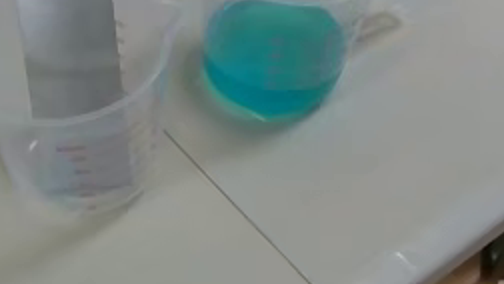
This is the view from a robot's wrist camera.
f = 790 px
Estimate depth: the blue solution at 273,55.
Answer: 39.5 centimetres
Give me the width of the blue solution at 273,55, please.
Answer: 7.2 centimetres
